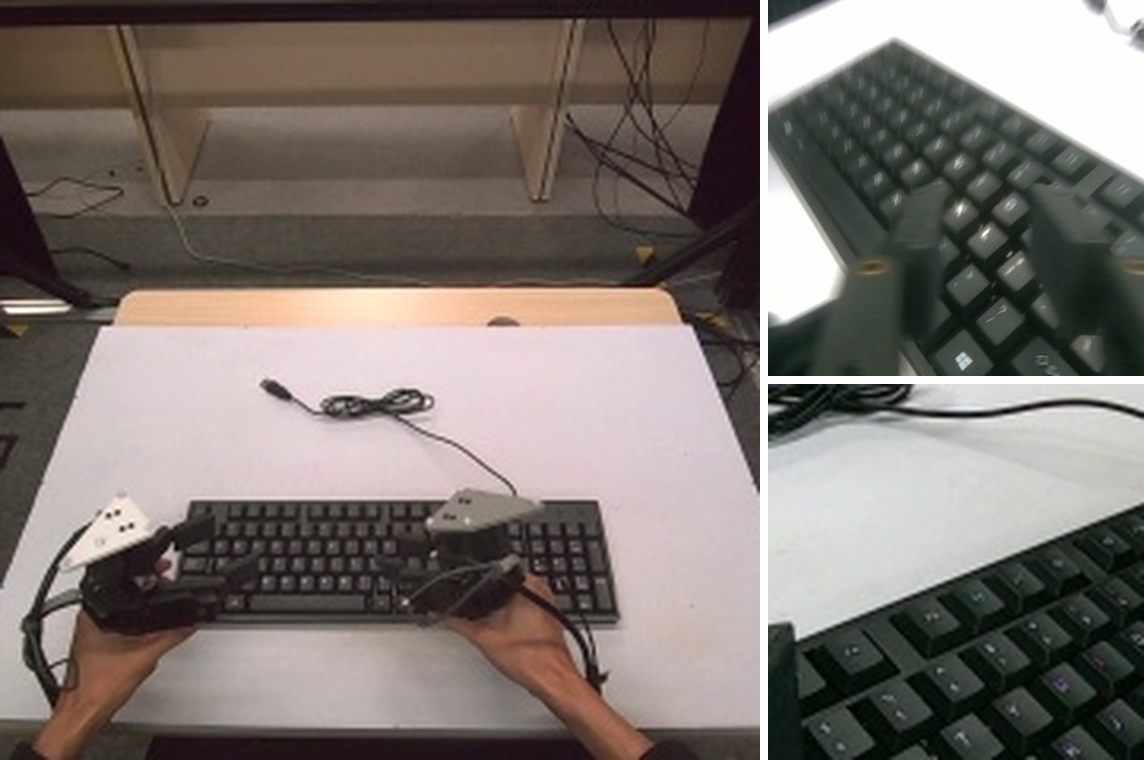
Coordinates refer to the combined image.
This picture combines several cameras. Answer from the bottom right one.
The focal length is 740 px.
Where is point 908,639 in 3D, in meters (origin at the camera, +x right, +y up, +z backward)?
(-0.014, -0.020, -0.218)

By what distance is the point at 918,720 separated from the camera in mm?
191

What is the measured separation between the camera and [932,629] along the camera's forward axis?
0.217 meters

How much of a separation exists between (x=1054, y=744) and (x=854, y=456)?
0.178 meters

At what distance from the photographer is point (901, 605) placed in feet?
0.743

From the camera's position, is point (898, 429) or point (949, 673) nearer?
point (949, 673)

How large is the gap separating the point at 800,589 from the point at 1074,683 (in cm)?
10.1

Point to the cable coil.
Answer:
[803, 392]

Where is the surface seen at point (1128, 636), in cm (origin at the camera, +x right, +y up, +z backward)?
(5.6, -2.1, -23.4)

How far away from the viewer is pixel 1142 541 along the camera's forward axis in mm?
277

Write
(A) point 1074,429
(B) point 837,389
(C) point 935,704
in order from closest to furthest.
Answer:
1. (C) point 935,704
2. (B) point 837,389
3. (A) point 1074,429

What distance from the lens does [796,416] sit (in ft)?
1.069

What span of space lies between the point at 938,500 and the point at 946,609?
0.096 meters

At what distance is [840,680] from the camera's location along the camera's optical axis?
198 millimetres

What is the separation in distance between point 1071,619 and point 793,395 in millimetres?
175

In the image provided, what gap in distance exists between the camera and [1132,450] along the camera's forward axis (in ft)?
1.263

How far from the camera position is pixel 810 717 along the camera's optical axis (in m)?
0.190

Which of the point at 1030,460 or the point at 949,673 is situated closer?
the point at 949,673
